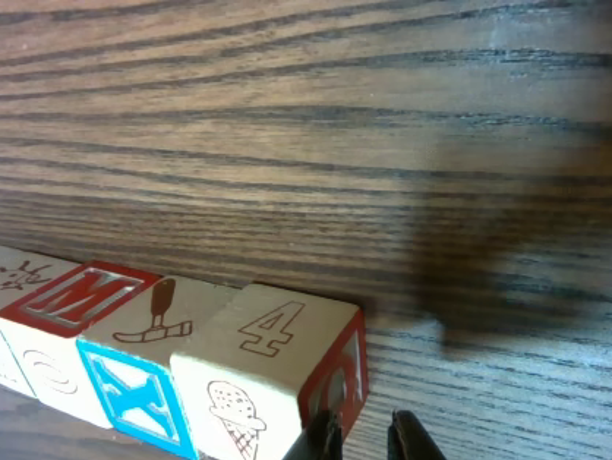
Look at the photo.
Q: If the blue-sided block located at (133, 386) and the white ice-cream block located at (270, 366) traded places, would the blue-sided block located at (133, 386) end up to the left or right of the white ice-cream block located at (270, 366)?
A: right
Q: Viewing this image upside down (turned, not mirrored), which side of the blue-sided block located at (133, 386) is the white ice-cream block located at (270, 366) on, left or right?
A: left
